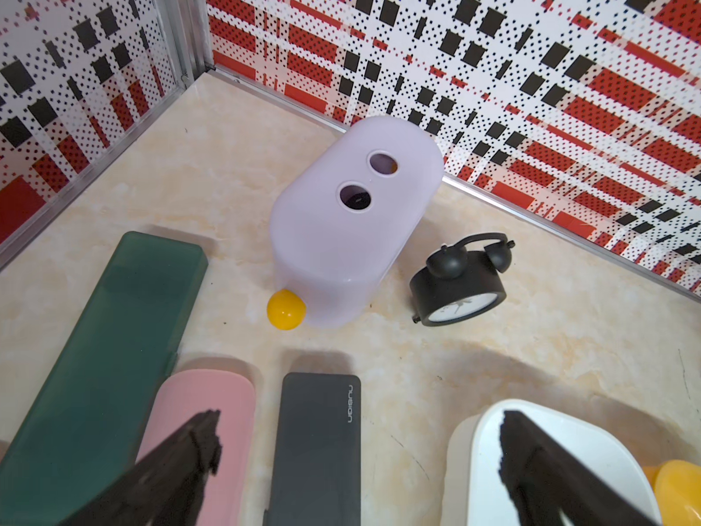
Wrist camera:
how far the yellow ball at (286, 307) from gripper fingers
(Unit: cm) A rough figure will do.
Around 15 cm to the yellow ball at (286, 307).

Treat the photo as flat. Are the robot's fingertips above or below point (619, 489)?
The robot's fingertips appear above point (619, 489) in the photo.

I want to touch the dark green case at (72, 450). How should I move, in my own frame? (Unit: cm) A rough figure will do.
Estimate: 19 cm to the left, 11 cm down and 6 cm forward.

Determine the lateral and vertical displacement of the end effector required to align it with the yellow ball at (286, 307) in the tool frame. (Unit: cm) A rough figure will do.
To center the yellow ball at (286, 307) on the tool axis, the gripper moves 5 cm to the left and 5 cm down.

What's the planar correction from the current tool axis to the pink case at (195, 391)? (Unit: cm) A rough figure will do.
The in-plane displacement from the gripper axis to the pink case at (195, 391) amounts to 13 cm to the left and 11 cm down.

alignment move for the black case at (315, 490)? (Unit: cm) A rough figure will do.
Move the gripper 3 cm to the left and 16 cm down.

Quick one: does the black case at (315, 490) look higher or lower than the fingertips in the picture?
The black case at (315, 490) is lower in the picture.

